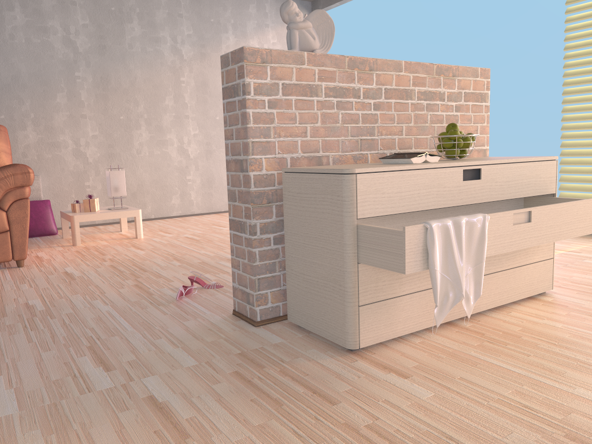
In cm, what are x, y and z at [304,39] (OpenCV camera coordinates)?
(4, -73, 206)

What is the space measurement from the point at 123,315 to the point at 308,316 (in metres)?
0.85

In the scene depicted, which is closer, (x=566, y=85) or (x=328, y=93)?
(x=328, y=93)

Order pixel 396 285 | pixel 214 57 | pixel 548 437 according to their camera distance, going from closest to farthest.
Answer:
1. pixel 548 437
2. pixel 396 285
3. pixel 214 57

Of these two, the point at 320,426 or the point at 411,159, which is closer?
the point at 320,426

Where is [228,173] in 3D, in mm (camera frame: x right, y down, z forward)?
(-272, -197, 2069)

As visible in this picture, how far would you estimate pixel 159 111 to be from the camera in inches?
212

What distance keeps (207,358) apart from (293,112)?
974 millimetres

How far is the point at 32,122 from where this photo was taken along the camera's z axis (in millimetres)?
4741

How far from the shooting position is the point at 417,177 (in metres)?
1.76

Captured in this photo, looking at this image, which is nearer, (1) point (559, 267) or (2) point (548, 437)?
(2) point (548, 437)

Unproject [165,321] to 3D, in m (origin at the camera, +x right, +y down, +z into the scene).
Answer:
(-0.53, 0.41, 2.10)

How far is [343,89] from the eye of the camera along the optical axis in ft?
6.96

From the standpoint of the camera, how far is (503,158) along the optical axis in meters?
2.22

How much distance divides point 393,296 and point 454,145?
830 mm

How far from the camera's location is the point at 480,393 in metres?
1.40

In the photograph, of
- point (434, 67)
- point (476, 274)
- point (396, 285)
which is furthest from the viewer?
point (434, 67)

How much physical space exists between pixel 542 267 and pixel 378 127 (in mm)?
939

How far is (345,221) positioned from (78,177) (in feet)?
13.4

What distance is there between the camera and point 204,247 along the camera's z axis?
3.73 metres

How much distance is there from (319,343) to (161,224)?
357 cm

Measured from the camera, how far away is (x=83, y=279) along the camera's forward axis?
2.88 metres

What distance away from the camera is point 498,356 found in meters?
1.64
